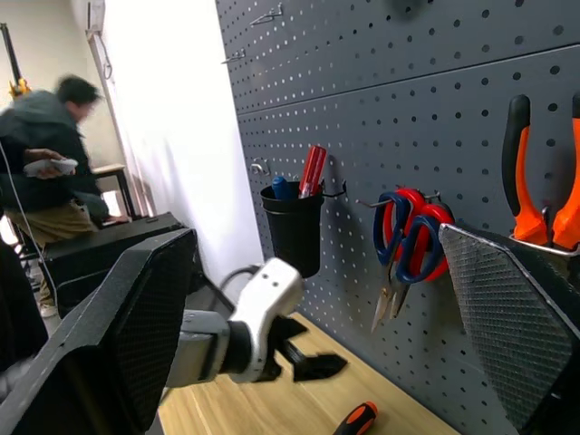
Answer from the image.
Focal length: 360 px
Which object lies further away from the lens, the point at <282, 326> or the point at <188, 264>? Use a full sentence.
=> From the camera's viewpoint, the farther of the point at <282, 326> and the point at <188, 264> is the point at <282, 326>.
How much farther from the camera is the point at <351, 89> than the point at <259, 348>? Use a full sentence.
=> Behind the point at <259, 348>, at a greater camera distance, sits the point at <351, 89>, by 82 millimeters.
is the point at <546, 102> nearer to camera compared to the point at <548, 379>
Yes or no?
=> no
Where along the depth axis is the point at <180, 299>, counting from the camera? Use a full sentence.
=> The depth of the point at <180, 299> is 87 millimeters.
